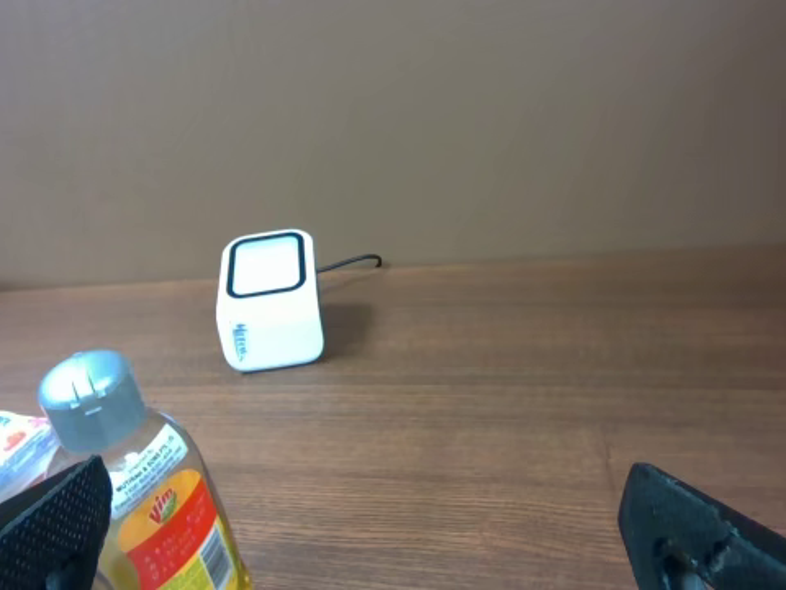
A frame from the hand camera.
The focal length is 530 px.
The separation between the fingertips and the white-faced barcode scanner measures 36.7 centimetres.
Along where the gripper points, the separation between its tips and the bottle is 7.0 centimetres.
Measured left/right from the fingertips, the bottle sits 7.5 centimetres to the left.
